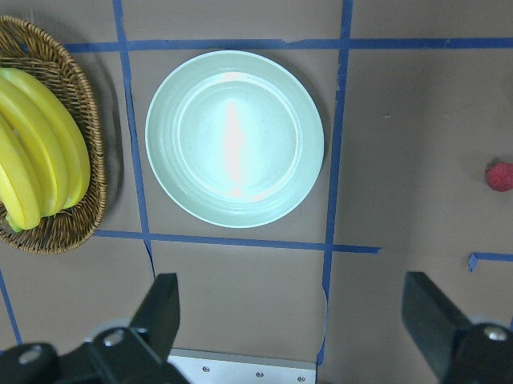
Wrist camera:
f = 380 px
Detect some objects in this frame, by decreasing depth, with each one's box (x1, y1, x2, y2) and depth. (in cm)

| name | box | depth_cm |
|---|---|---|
| white metal plate | [168, 349, 316, 384] | 55.6 |
| light green plate | [145, 50, 324, 228] | 42.2 |
| brown wicker basket | [0, 14, 107, 254] | 41.3 |
| yellow banana bunch | [0, 68, 91, 208] | 41.3 |
| yellow banana bunch | [0, 116, 41, 230] | 36.2 |

